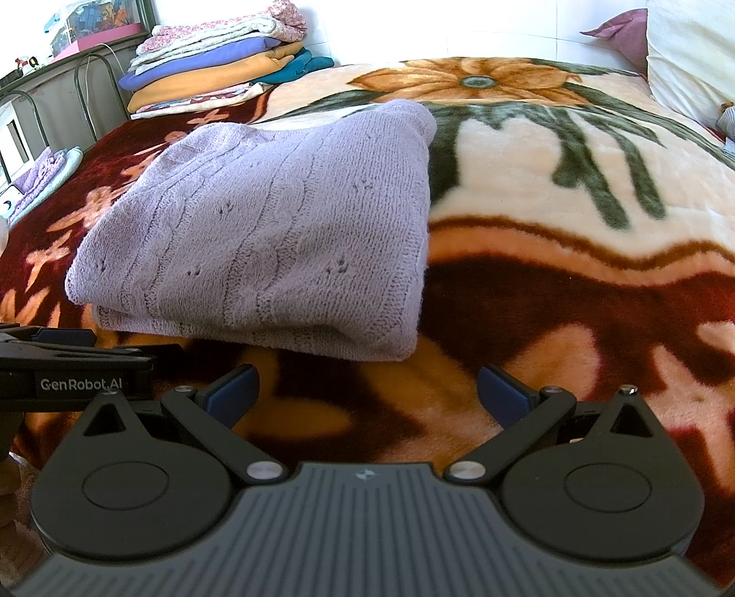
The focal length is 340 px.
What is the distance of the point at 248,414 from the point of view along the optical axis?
0.509 ft

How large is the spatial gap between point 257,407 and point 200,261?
8.2 cm

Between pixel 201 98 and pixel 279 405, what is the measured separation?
0.815m

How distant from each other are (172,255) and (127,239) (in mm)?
45

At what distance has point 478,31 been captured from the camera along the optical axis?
71.9 centimetres

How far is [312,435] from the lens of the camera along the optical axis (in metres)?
0.143

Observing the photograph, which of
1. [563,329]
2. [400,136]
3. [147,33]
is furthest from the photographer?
[147,33]

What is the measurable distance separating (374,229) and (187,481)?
12.7 centimetres

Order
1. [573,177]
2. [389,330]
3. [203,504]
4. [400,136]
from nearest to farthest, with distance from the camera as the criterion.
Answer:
[203,504] → [389,330] → [400,136] → [573,177]

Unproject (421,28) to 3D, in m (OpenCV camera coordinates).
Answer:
(0.148, -0.715, 0.740)

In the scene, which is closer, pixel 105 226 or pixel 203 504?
pixel 203 504

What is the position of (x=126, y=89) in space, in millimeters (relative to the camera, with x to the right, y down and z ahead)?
(-663, -547, 648)

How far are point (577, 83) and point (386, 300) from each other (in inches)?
28.83

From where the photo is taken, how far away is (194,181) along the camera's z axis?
0.706 ft

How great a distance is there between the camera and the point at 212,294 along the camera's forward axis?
0.158m

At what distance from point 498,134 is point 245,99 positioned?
0.616 metres

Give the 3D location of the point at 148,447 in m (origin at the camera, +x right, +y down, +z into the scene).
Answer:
(-0.045, 0.033, 0.054)

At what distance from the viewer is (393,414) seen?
0.479 feet

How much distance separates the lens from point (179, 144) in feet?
0.840

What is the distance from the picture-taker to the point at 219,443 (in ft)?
0.203

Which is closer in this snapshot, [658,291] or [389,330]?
[389,330]

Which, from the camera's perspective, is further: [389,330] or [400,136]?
[400,136]

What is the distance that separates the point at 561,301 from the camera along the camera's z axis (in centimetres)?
18.2
